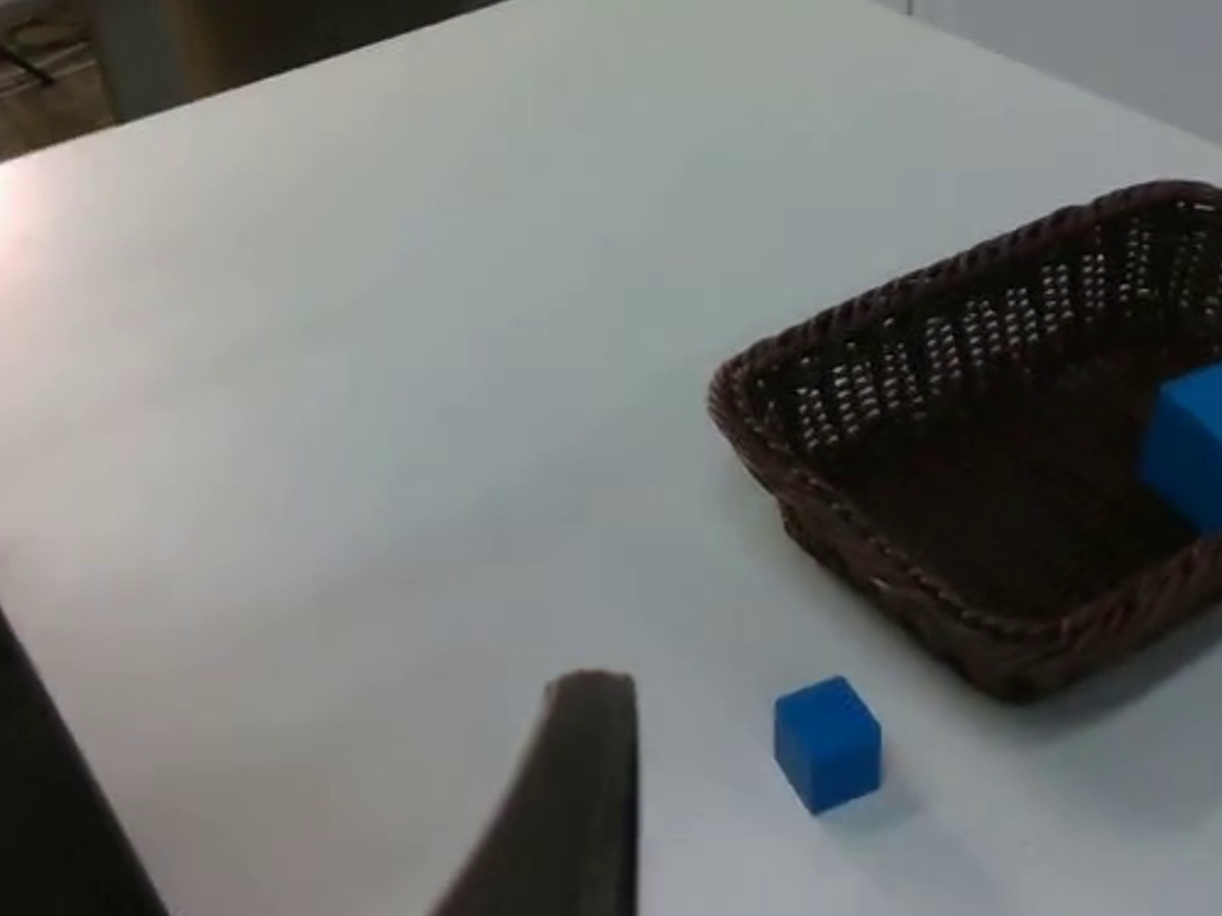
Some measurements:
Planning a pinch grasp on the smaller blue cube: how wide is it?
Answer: around 39 millimetres
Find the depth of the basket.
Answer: around 653 millimetres
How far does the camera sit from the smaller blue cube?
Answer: around 510 millimetres
